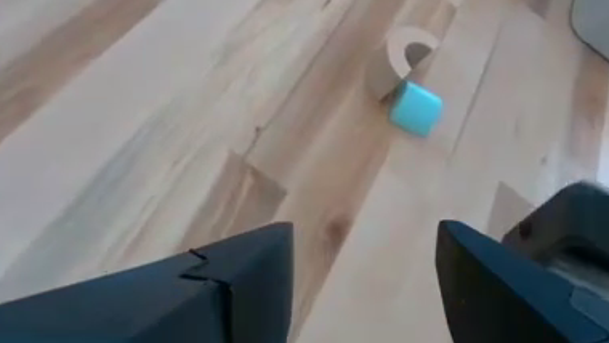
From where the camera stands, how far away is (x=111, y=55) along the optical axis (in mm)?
296

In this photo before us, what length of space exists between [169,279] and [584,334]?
0.051 metres

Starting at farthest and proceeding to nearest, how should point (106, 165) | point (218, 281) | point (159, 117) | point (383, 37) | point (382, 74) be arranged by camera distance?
point (383, 37)
point (382, 74)
point (159, 117)
point (106, 165)
point (218, 281)

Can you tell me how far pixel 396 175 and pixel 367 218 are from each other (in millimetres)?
43

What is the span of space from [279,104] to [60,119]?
0.127 m

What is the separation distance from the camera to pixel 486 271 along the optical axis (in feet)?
0.262

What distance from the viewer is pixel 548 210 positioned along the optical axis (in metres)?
0.130

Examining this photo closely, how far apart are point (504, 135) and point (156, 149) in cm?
27.2

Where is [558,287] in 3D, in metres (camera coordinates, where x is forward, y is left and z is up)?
(0.073, -0.036, -0.016)

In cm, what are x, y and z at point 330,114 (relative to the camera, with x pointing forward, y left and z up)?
(34.5, -1.8, 3.8)

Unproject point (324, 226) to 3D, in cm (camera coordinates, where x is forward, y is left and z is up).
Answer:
(30.7, -1.2, -3.2)

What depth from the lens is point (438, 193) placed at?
1.164ft

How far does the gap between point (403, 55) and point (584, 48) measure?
0.915 ft

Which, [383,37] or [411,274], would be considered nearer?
[411,274]

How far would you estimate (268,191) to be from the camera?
0.988 feet

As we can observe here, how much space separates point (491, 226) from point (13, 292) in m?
0.290

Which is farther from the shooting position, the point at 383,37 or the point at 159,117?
the point at 383,37

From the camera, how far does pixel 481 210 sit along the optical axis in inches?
14.36

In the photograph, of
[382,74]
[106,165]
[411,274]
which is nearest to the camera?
[106,165]

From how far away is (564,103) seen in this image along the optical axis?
465 mm

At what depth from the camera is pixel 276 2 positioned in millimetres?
367

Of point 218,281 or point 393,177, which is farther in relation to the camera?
point 393,177

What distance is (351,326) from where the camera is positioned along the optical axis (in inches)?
11.34
